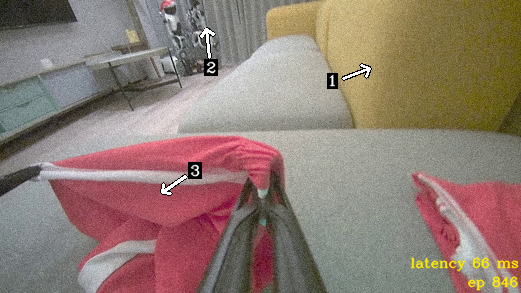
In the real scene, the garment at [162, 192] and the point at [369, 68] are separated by 52.5 centimetres, point to point.
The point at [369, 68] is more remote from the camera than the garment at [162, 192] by 31.5 centimetres.
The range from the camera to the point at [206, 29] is 295.3 centimetres.
